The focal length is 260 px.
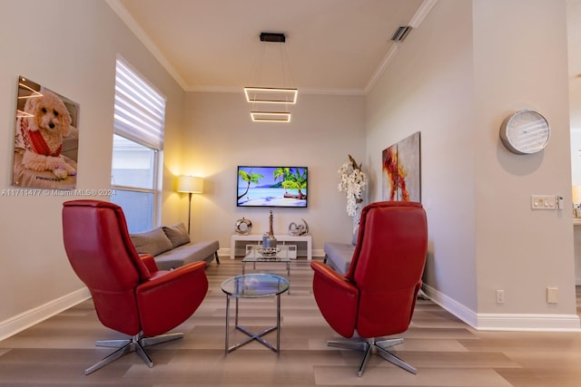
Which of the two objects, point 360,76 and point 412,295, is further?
point 360,76

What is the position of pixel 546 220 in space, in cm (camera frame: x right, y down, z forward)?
(228, 24, 234)

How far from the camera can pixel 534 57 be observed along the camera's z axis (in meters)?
2.39

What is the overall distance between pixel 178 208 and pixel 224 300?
9.27ft

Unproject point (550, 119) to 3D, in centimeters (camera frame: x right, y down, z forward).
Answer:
(235, -67, 238)

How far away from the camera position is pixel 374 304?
1682 millimetres

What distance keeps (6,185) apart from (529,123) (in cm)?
440

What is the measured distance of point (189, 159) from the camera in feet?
18.2

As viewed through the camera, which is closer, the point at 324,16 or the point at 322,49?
the point at 324,16

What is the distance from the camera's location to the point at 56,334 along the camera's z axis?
2.12 m

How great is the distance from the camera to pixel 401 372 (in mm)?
1731

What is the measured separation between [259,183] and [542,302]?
446 centimetres

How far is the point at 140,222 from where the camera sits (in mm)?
4207

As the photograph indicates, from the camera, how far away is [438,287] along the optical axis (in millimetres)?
2910

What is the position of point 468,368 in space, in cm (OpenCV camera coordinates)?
(121, 118, 178)

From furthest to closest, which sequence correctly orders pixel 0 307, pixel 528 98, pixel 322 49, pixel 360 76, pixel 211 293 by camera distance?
pixel 360 76, pixel 322 49, pixel 211 293, pixel 528 98, pixel 0 307

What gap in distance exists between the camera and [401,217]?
160 cm

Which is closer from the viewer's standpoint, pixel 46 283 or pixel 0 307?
pixel 0 307

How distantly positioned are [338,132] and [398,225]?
171 inches

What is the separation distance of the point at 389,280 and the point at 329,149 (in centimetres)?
428

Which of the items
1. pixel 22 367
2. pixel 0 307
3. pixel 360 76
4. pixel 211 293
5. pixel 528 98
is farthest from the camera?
pixel 360 76

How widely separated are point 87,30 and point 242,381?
3702 millimetres

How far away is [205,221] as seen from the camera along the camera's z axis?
5.48m
